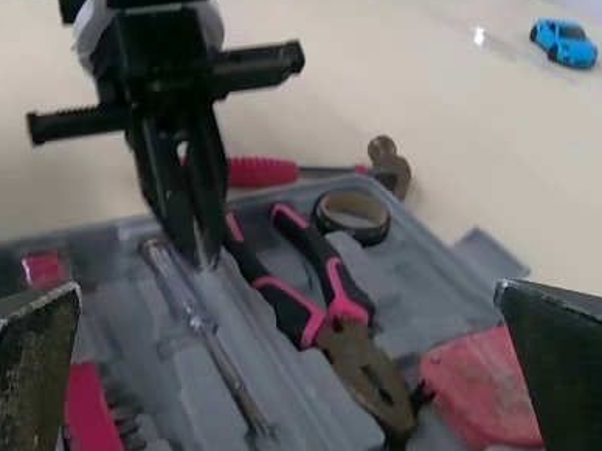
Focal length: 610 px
(1) Which one is less deep in the scene, the pink-handled hammer near (270, 171) or the screwdriver near (208, 335)?
Solution: the screwdriver
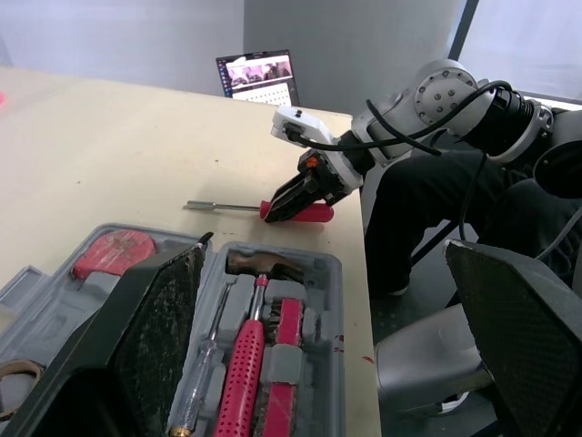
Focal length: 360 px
(2) Which one is less deep in the scene, pixel (49, 330) or the laptop near (256, 75)?
Solution: pixel (49, 330)
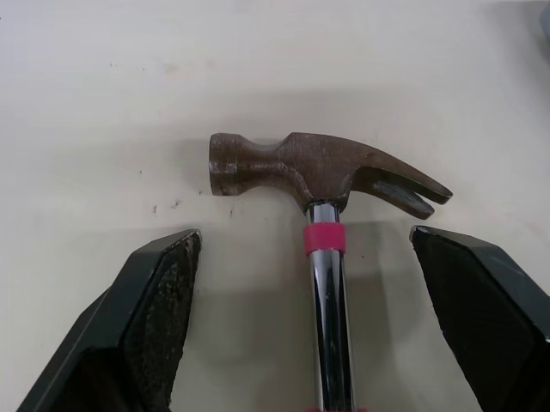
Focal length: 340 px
(3) Which one is less deep in the scene, pixel (537, 232) or pixel (234, 361)?
Solution: pixel (234, 361)
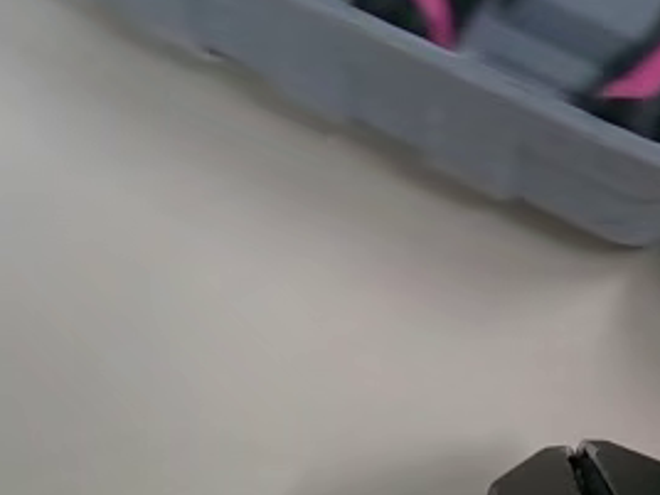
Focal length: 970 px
(4) Which one is less deep in the scene, pixel (30, 87) or pixel (296, 338)?
Solution: pixel (296, 338)
